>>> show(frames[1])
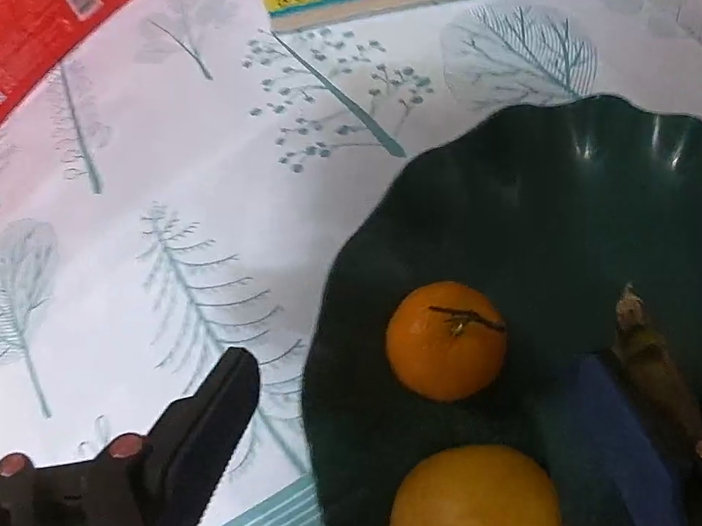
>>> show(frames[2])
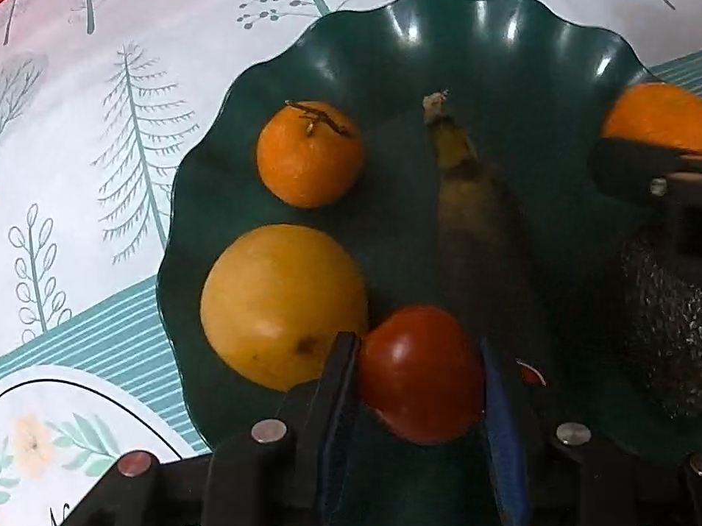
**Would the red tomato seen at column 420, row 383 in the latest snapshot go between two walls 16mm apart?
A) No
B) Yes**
A)

